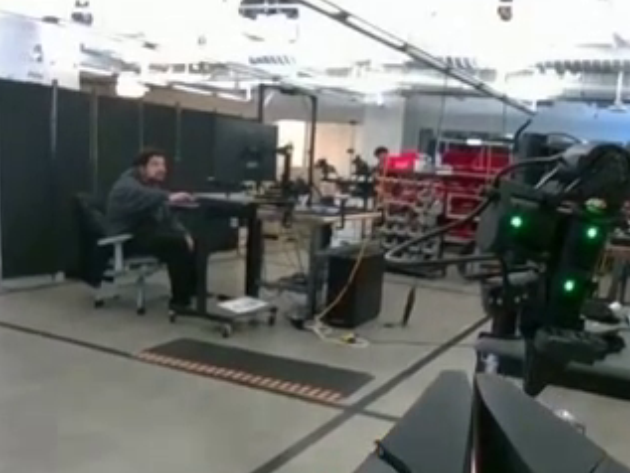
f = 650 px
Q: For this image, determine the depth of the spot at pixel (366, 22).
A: 5.864 m.
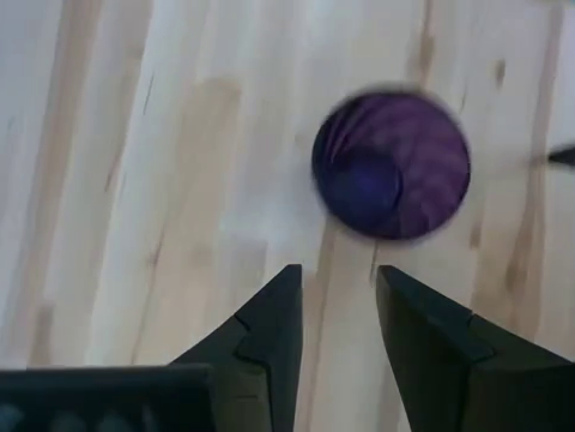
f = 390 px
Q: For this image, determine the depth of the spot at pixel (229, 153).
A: 0.333 m.
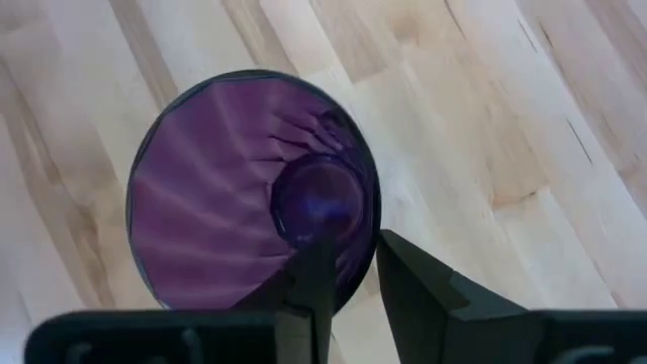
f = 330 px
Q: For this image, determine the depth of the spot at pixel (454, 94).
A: 0.229 m.
